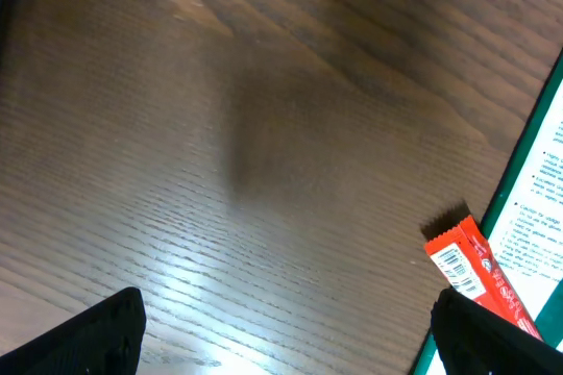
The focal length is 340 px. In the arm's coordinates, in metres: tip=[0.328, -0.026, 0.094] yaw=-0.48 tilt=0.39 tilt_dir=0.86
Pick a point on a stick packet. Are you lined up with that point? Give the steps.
Stick packet: pixel (476, 276)
Spot straight below the gripper: (268, 232)
Gap right in the picture: about 0.115 m
Gap up in the picture: about -0.022 m
Picture right, in the arm's axes = (cos(yaw), sin(yaw)) = (cos(-0.48), sin(-0.48)) = (0.887, -0.462)
Picture up, in the arm's axes = (-sin(yaw), cos(yaw)) = (0.462, 0.887)
Move = gap right * picture right + gap up * picture up = 0.115 * (0.887, -0.462) + (-0.022) * (0.462, 0.887) = (0.092, -0.073) m
New position = tip + move = (0.328, -0.026) + (0.092, -0.073) = (0.420, -0.099) m
Length of the move = sqrt(0.092^2 + (-0.073)^2) = 0.117 m
Lined up (within 0.02 m)? 0.117 >= 0.02, so no
